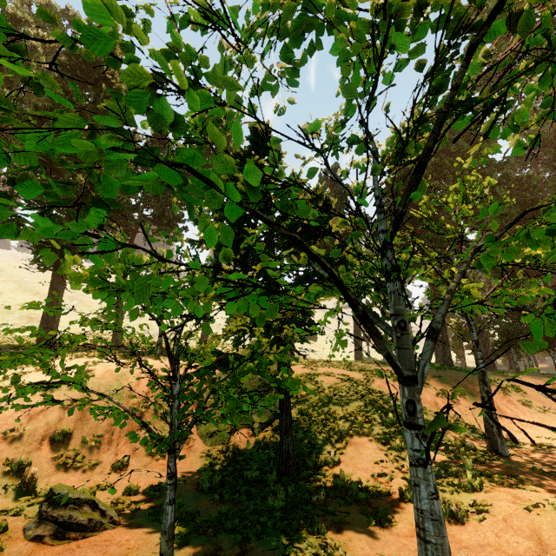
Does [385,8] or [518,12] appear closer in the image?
[385,8]

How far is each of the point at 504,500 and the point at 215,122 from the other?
10.1 m

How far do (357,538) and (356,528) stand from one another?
425 millimetres

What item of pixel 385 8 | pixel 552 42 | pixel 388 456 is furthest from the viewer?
pixel 388 456

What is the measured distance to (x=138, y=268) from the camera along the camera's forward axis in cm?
275

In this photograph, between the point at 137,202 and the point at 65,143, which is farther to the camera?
the point at 137,202

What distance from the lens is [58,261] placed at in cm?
2081

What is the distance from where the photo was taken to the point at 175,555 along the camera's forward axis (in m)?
5.16

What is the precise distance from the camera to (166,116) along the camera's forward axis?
1634mm

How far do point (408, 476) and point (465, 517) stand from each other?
2407 millimetres

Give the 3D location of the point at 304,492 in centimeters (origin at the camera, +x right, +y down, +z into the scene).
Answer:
(76, 611, 793)

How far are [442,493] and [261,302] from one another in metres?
8.44

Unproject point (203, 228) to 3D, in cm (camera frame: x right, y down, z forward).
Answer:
(-57, -39, 215)

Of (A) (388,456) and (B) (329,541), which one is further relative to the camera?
(A) (388,456)

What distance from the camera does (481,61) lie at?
13.3ft

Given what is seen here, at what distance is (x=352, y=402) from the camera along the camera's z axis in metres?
13.5

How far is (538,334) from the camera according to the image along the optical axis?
1864 mm

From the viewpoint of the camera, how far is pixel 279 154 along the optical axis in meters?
13.1

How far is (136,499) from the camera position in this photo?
26.3ft

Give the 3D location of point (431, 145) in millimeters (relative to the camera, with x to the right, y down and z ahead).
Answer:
(1368, -1182, 2480)

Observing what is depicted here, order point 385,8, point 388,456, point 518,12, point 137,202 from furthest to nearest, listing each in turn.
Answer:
1. point 137,202
2. point 388,456
3. point 518,12
4. point 385,8

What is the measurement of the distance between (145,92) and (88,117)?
31.5 metres

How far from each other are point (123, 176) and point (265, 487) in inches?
375
